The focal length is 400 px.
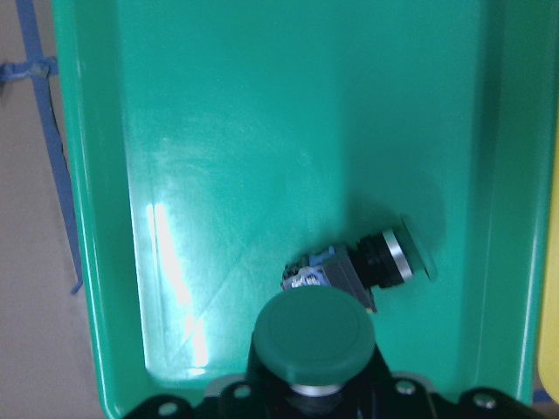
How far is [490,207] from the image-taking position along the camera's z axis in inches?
9.07

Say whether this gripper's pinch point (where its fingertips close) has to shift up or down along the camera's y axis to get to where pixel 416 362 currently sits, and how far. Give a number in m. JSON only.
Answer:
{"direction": "down", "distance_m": 0.038}

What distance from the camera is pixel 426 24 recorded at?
0.215m

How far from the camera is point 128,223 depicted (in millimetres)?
241

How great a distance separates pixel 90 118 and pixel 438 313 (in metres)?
0.230

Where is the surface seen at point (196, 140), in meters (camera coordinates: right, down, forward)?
(-0.051, -0.039, 0.233)

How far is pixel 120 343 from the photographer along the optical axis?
245mm

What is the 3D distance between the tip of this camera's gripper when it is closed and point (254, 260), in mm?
95

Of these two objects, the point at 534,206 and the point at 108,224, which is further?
the point at 108,224

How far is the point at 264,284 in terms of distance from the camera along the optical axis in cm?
24.9

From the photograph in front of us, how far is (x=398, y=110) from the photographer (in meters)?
0.225

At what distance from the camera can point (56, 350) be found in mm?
268

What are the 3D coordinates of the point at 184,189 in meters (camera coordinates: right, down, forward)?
(-0.059, -0.010, 0.240)

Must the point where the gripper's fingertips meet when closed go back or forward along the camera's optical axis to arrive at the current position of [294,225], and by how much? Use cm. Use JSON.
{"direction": "forward", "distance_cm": 8.1}

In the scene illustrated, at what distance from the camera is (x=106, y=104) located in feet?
0.731

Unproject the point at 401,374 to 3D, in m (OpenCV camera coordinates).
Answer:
(0.035, 0.050, 0.120)

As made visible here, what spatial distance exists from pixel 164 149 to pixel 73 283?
0.107 meters

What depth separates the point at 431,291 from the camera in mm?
244

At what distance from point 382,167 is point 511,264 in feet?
0.290

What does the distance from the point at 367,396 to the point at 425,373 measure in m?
0.155

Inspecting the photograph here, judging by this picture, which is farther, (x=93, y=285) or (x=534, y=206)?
(x=93, y=285)

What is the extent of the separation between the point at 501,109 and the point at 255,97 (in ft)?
0.441

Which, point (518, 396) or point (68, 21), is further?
point (518, 396)

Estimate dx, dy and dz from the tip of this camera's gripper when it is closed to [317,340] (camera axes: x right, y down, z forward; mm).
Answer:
(0, -15, -25)

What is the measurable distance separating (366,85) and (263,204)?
8.9cm
